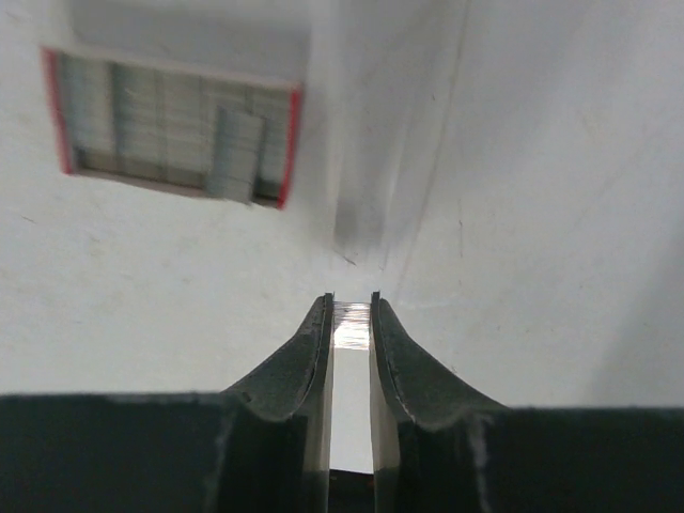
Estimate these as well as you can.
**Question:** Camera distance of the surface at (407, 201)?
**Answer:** Around 15 cm.

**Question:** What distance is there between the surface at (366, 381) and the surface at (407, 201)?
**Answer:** Approximately 8 cm.

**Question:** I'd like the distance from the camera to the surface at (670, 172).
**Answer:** It's roughly 14 cm from the lens.

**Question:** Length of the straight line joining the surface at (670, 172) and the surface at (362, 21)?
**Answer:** Looks like 10 cm.

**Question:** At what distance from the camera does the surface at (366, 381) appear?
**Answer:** 19 cm.

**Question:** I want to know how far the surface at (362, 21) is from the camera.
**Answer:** The camera is 13 cm from the surface at (362, 21).

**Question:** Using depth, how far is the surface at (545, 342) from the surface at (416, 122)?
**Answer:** About 10 cm.

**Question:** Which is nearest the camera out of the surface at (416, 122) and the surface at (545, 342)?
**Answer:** Should be the surface at (416, 122).

